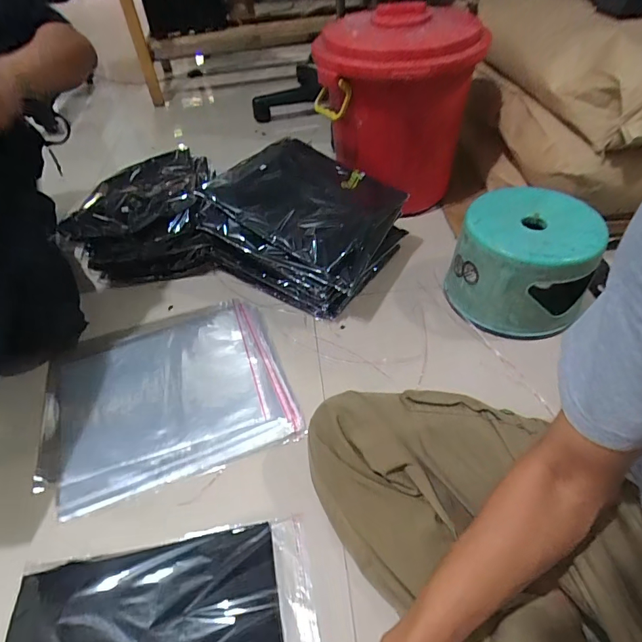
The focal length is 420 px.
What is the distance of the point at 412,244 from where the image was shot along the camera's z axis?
96.1 cm

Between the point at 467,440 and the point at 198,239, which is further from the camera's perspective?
the point at 198,239

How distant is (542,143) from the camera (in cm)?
91.0

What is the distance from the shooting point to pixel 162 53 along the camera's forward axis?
6.168 ft

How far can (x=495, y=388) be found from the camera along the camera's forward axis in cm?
72.8

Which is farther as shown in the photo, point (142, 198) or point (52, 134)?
point (52, 134)

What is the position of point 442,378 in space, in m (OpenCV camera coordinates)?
(0.214, 0.101, 0.745)

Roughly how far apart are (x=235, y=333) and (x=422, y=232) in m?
0.53

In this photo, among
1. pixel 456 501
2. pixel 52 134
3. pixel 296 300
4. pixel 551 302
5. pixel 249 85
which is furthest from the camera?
pixel 249 85

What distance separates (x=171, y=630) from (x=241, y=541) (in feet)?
0.39

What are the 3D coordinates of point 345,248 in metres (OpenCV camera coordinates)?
(0.045, -0.133, 0.779)

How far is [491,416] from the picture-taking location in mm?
531

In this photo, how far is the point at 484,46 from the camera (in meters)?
0.91

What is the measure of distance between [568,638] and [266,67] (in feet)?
7.90

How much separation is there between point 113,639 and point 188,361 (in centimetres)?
42.0

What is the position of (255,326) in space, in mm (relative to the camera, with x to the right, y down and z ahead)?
(-130, 11, 839)

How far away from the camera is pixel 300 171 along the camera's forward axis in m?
0.86

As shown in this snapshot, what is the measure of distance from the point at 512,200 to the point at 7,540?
98.4 cm

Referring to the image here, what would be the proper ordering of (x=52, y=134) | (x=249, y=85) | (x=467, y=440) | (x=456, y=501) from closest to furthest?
(x=456, y=501)
(x=467, y=440)
(x=52, y=134)
(x=249, y=85)

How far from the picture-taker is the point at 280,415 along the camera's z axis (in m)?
0.69

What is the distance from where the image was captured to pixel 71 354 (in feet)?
2.60

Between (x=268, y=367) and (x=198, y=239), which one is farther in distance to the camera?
(x=198, y=239)

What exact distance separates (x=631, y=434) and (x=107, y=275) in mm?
963
